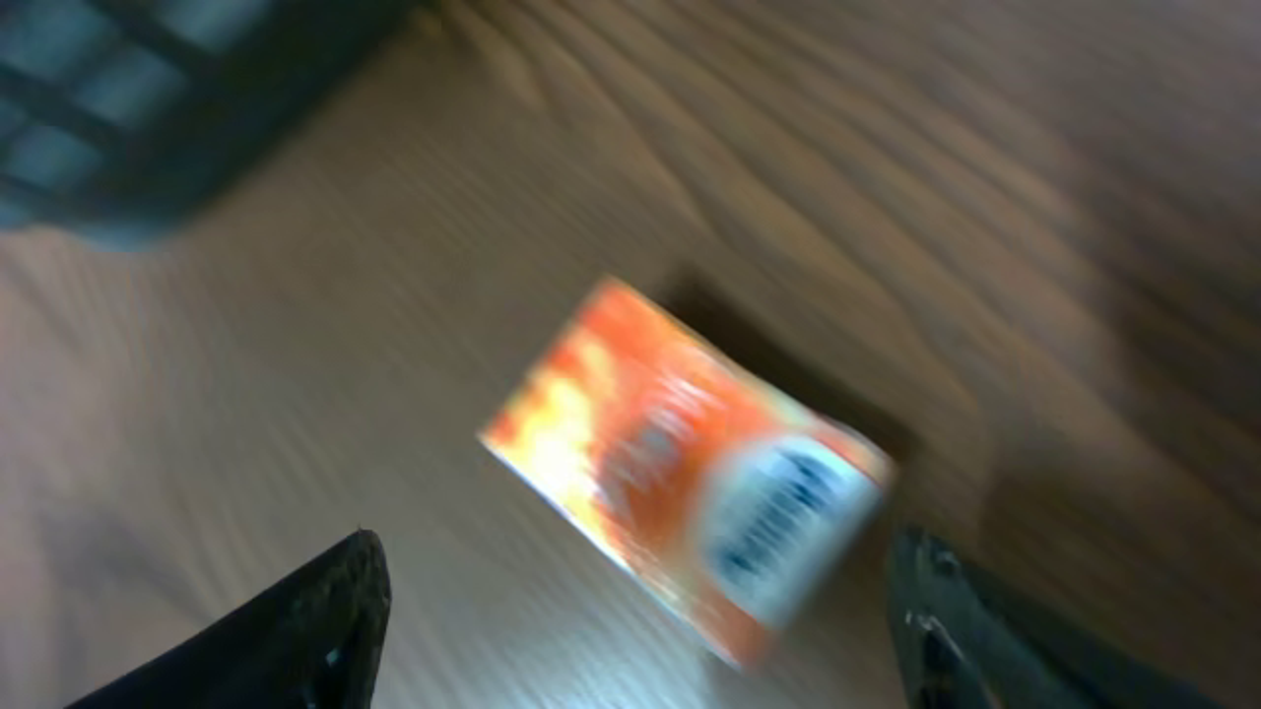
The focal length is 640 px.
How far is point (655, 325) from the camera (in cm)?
14.7
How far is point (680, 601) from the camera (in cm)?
13.1
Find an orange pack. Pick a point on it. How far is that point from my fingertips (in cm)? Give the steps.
Where the fingertips would meet: pixel (623, 586), depth ≈ 9.5 cm
Orange pack: pixel (690, 475), depth ≈ 13.4 cm
Forward = object depth - fingertip depth = 13.4 - 9.5 = 3.9 cm
Right of the fingertips ≈ 1.4 cm
Down from the fingertips ≈ -0.9 cm
Distance = sqrt(forward^2 + right^2 + down^2) = sqrt(3.9^2 + 1.4^2 + (-0.9)^2) = 4.2 cm
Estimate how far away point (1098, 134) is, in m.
0.161
